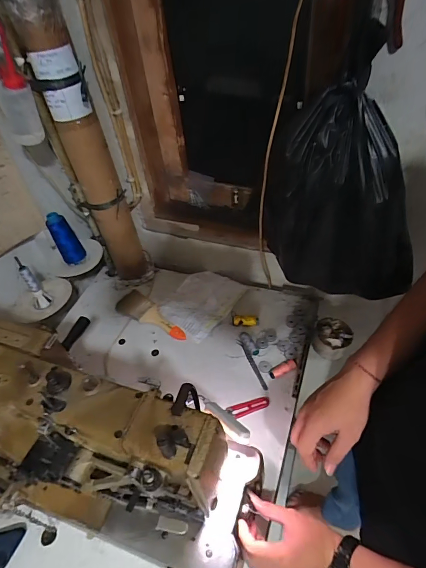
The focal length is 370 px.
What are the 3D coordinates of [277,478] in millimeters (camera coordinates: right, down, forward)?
(109, 328, 617)

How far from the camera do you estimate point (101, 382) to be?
39.9 cm

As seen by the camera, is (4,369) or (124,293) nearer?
(4,369)

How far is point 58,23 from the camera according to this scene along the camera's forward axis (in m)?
0.556

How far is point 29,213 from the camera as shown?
0.759m

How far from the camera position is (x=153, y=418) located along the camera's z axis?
36.6 centimetres

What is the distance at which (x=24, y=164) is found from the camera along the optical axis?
722 millimetres

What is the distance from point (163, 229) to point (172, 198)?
9.5 cm

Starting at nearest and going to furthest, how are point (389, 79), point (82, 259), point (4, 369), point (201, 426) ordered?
1. point (201, 426)
2. point (4, 369)
3. point (389, 79)
4. point (82, 259)

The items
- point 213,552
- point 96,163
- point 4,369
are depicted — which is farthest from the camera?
point 96,163

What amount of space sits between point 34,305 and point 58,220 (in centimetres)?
18.0

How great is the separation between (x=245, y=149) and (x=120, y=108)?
538 mm

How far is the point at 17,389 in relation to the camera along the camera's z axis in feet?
1.331

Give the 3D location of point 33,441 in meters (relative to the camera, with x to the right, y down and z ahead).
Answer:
(-0.201, 0.176, 0.409)

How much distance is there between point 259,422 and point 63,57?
709mm

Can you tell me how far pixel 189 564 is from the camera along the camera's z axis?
477 millimetres

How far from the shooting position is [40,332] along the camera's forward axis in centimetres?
46.8

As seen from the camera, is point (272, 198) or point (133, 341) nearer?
point (272, 198)

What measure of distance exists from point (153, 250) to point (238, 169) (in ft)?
1.542

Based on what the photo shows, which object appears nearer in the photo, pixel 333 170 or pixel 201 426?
pixel 201 426

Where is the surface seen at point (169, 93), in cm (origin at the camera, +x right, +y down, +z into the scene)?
(-9.4, -41.5, 79.6)

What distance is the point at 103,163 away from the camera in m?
0.743

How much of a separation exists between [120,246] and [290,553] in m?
0.670
